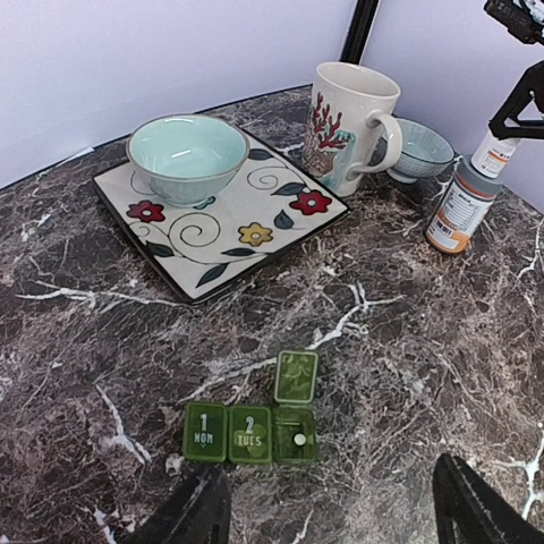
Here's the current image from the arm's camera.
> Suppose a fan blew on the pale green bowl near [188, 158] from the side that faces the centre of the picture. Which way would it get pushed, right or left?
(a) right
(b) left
(b)
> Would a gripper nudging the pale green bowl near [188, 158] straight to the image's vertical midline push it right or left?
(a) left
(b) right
(b)
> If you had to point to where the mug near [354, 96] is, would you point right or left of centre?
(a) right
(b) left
(a)
